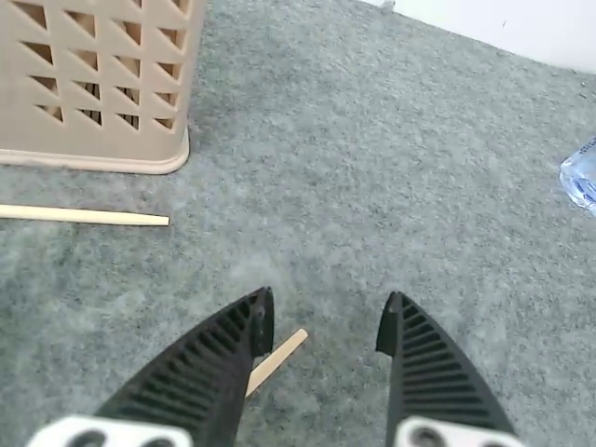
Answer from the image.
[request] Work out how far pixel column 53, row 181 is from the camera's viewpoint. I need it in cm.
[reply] 19.2 cm
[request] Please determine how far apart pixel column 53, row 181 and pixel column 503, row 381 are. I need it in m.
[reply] 0.224 m
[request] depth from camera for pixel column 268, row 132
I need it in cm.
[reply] 23.9 cm
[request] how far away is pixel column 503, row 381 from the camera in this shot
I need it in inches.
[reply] 7.7 in
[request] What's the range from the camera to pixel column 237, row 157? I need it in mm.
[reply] 224 mm
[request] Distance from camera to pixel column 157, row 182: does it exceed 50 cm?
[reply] no
